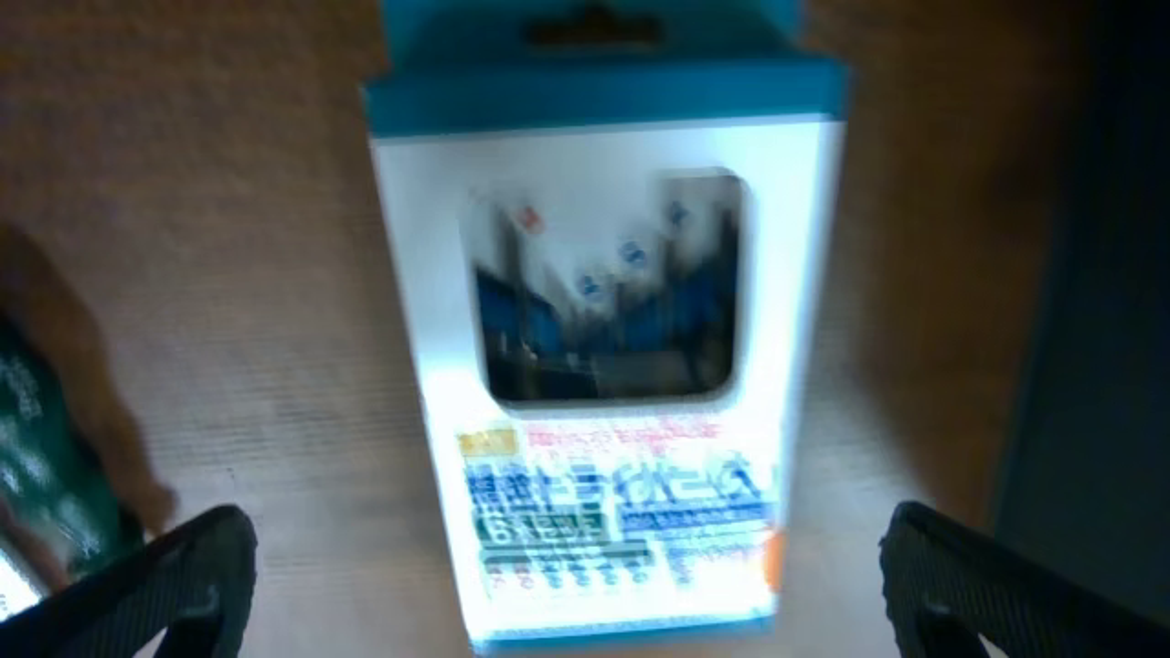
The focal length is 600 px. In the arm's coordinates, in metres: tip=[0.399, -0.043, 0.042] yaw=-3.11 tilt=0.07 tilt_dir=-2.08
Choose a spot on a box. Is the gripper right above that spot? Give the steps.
Box: at (607, 137)
Spot straight below the gripper: (578, 440)
Offset right in the picture ≈ 0.005 m
Offset up in the picture ≈ 0.059 m
Picture right, in the arm's axes = (cos(yaw), sin(yaw)) = (cos(-3.11), sin(-3.11)) = (-1.000, -0.032)
Picture up, in the arm's axes = (-sin(yaw), cos(yaw)) = (0.032, -1.000)
Move = offset right * picture right + offset up * picture up = 0.005 * (-1.000, -0.032) + 0.059 * (0.032, -1.000) = (-0.003, -0.059) m
Goal = tip + move = (0.399, -0.043) + (-0.003, -0.059) = (0.396, -0.102) m
Distance to move = sqrt((-0.003)^2 + (-0.059)^2) = 0.059 m
Lined up (within 0.02 m)? 0.059 >= 0.02, so no
